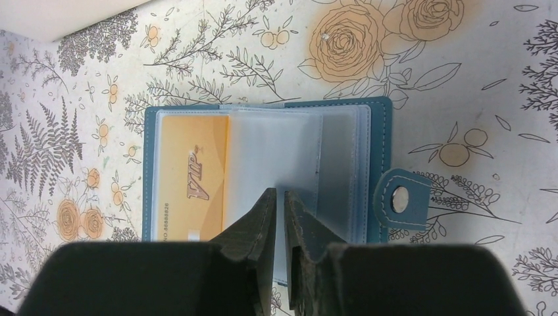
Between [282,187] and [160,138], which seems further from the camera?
[160,138]

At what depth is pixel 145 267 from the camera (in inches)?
1.26

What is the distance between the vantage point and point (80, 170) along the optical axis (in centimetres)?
26.0

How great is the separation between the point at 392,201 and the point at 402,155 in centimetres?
3.8

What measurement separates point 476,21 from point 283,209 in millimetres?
125

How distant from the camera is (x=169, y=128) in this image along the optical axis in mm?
179

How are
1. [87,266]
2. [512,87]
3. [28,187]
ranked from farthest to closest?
[28,187], [512,87], [87,266]

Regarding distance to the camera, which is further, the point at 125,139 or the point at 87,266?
the point at 125,139

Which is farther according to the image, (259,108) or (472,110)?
(259,108)

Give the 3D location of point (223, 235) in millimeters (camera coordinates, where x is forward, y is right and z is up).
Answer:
(87, -18, -23)

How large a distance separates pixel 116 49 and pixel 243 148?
16.5 cm

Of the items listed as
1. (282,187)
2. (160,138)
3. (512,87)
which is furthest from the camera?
(160,138)

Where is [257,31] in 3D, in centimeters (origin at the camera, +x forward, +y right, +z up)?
(17.4, -1.5, 8.0)

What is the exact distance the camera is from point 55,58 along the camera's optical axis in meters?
0.282

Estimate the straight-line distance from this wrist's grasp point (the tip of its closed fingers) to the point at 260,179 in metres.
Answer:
0.017

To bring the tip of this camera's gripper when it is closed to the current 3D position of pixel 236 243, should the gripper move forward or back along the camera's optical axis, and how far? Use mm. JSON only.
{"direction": "back", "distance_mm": 71}

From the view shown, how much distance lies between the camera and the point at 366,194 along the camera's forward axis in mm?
137

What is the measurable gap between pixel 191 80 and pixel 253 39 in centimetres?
5.4

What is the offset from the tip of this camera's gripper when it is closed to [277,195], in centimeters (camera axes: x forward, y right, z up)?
(0.6, -0.2, 0.0)

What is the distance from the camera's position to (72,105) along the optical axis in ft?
0.878

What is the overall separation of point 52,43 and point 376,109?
329 mm

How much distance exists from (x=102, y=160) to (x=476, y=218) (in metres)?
0.270

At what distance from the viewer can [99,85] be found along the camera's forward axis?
0.248 m

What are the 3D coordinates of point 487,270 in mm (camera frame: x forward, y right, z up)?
(31, 23, -12)

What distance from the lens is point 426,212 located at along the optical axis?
0.386 ft

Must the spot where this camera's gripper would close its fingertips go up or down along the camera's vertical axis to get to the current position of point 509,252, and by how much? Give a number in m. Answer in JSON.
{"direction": "down", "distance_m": 0.020}

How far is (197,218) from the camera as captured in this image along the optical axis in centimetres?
17.2
